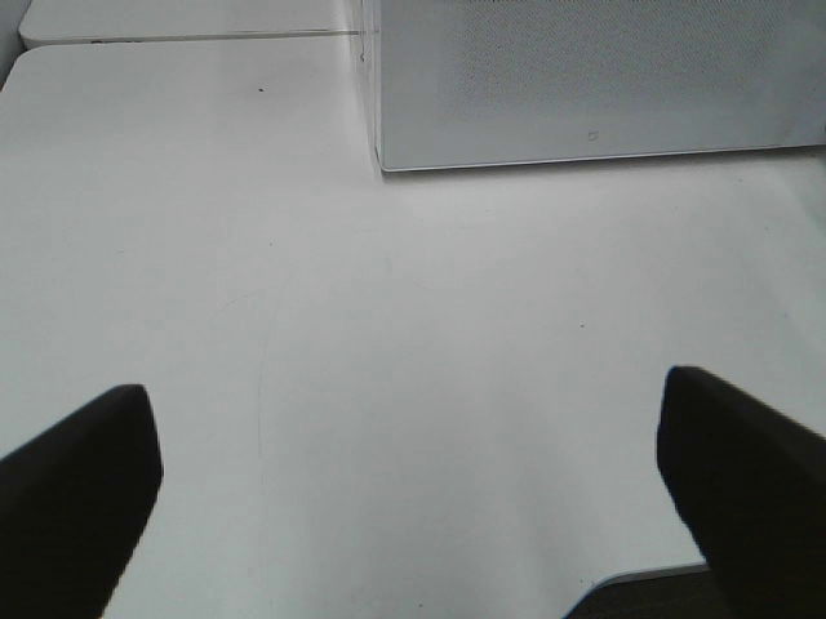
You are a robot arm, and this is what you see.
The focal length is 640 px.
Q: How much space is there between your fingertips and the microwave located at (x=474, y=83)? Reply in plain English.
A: The microwave sits 39.8 centimetres from the gripper's fingertips.
